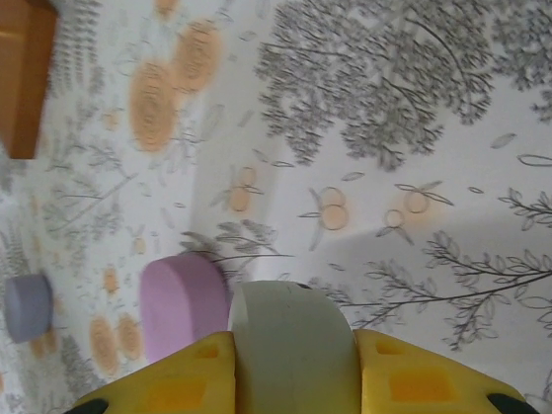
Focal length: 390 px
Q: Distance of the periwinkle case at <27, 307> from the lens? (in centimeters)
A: 31.2 centimeters
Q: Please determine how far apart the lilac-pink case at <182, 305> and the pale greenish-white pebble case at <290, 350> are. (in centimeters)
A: 9.1 centimeters
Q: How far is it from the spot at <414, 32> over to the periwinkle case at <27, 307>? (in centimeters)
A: 33.9 centimeters
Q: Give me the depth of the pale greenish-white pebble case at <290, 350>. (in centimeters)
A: 7.8 centimeters
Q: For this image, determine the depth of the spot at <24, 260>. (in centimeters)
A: 36.8 centimeters
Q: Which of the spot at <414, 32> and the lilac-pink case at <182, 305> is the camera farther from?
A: The lilac-pink case at <182, 305>
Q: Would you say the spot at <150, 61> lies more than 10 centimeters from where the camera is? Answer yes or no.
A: Yes
